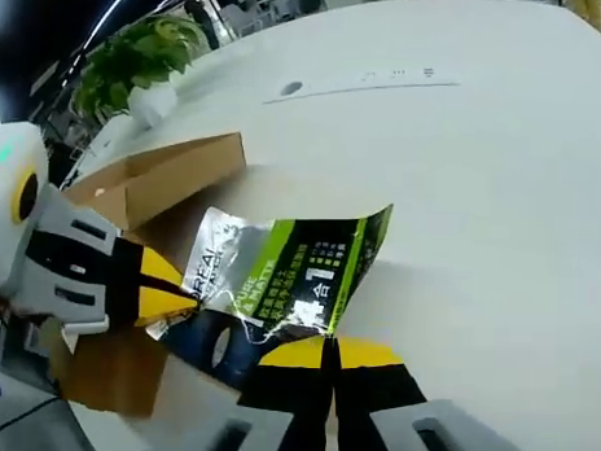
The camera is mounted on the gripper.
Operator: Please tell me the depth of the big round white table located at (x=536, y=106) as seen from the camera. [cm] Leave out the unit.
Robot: 18.9
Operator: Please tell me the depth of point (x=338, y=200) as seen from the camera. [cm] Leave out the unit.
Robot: 23.0
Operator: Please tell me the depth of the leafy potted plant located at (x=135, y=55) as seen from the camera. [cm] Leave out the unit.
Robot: 46.0
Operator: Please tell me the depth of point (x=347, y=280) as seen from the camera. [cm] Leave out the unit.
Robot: 14.2
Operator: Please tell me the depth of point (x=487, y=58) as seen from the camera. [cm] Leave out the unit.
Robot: 26.3
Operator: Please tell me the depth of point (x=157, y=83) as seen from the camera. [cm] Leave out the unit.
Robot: 57.7
